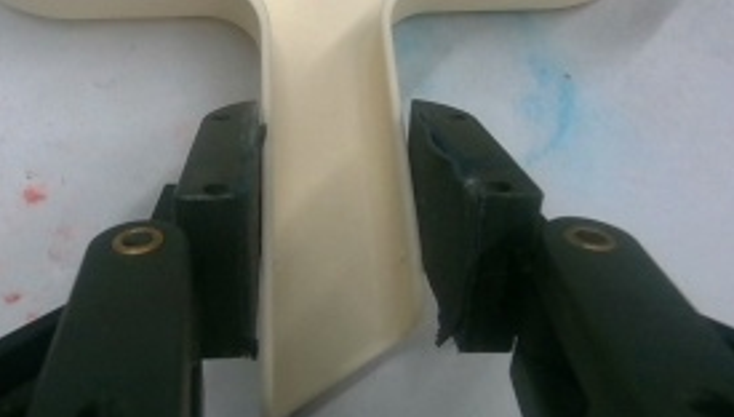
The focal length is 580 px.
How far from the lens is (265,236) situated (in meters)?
0.105

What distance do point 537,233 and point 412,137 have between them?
32mm

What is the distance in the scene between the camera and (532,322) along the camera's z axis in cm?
8.0

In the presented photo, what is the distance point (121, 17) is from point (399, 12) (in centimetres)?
6.2

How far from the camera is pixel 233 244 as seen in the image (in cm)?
7.8

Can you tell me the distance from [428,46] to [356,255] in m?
0.054

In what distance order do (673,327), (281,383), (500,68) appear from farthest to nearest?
(500,68) → (281,383) → (673,327)

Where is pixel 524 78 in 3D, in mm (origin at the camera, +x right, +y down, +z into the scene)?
(36, -30, 137)

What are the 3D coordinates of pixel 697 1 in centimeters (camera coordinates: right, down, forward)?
(8.0, -5.1, 14.8)

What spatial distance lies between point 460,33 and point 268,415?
94mm

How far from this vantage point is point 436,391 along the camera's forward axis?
4.56 inches

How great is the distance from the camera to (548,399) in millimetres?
75

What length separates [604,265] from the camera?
0.074 metres

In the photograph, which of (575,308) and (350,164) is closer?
(575,308)

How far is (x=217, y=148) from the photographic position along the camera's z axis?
8.9cm

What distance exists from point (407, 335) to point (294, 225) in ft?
0.095

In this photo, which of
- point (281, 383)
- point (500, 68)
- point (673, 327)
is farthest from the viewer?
point (500, 68)

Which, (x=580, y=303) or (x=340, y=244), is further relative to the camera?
(x=340, y=244)

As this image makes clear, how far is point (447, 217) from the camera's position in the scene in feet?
0.288

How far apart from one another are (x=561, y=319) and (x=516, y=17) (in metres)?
0.093

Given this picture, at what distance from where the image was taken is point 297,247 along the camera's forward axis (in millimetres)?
109

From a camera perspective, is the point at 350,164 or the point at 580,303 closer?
the point at 580,303

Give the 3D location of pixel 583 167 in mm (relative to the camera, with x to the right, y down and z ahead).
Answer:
(47, -9, 133)
